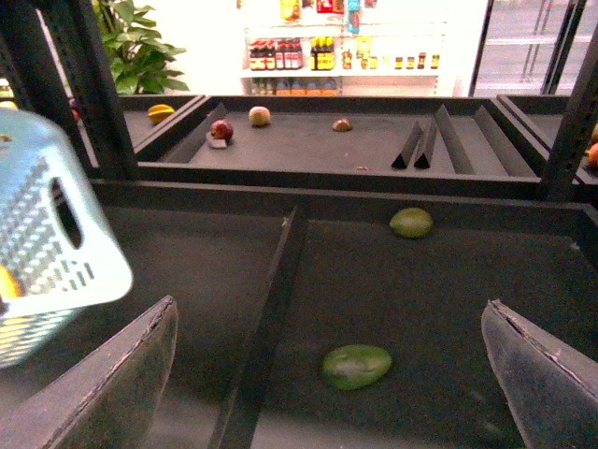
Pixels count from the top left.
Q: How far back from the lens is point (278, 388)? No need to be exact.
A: ~53 cm
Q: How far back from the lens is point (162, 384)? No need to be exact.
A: ~9 cm
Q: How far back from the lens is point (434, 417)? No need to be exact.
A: ~49 cm
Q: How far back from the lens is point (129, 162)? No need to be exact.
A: ~94 cm
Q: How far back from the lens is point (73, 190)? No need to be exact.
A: ~39 cm
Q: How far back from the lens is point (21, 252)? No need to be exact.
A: ~45 cm
